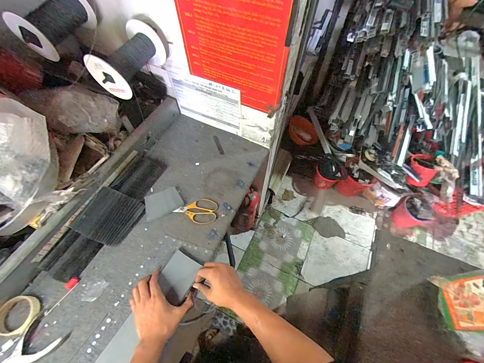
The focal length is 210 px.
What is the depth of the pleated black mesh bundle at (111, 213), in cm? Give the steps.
Edge pixels: (126, 195), (90, 239)
Actual span ≈ 17.8 cm
Span in pixels = sqrt((126 - 90)^2 + (239 - 195)^2) = 57 px
Distance = focal length * actual span / span in pixels = 210 * 17.8 / 57 = 65.6 cm
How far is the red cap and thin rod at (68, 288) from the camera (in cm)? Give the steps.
Edge pixels: (78, 278), (43, 314)
Actual span ≈ 13.8 cm
Span in pixels = sqrt((78 - 43)^2 + (314 - 278)^2) = 50 px
Distance = focal length * actual span / span in pixels = 210 * 13.8 / 50 = 58.0 cm
